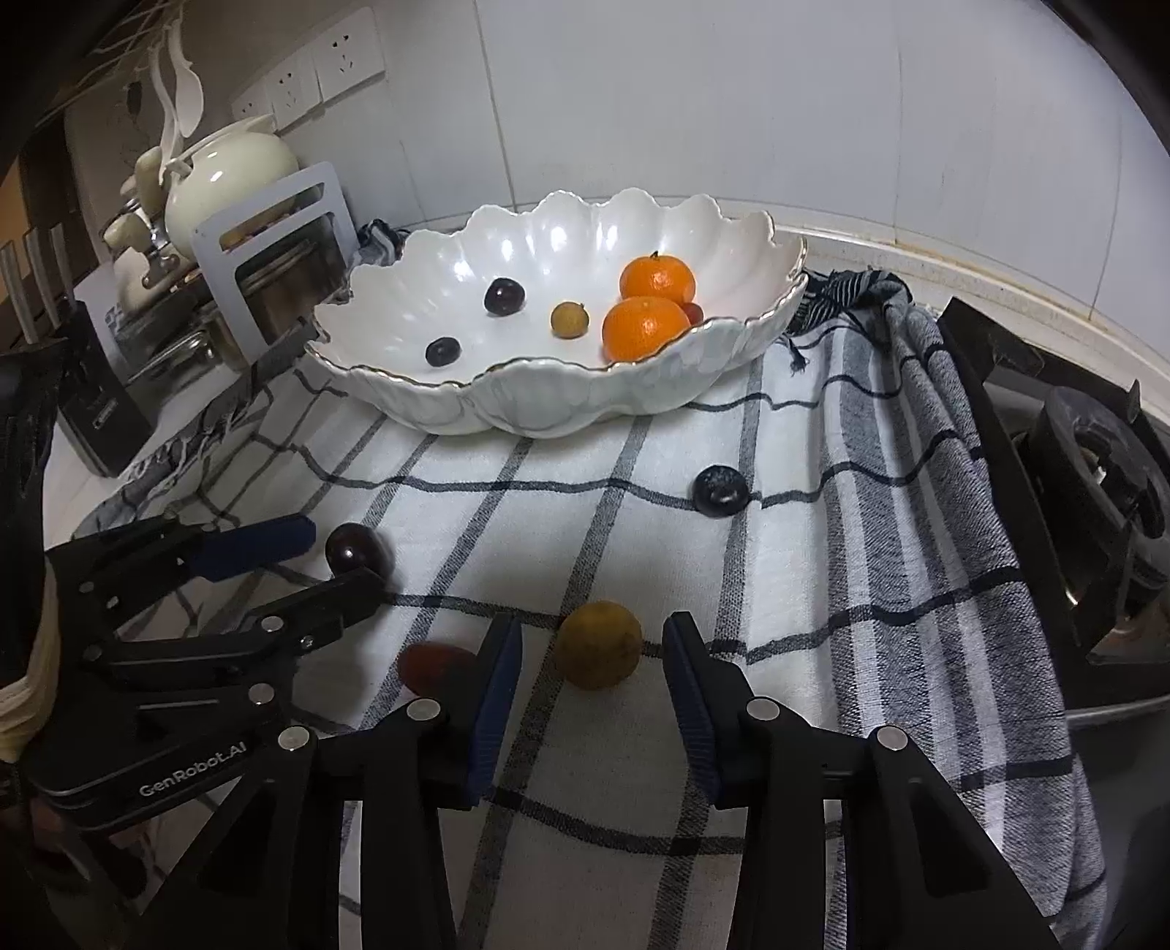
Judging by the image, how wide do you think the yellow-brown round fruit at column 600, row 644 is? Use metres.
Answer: 0.026
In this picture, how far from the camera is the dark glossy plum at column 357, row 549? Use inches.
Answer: 6.3
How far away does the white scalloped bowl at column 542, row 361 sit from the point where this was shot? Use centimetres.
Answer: 12.9
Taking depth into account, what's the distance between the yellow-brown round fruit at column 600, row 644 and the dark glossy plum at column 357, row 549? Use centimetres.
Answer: 10.3
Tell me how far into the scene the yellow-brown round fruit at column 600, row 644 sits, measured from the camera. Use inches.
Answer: 4.9
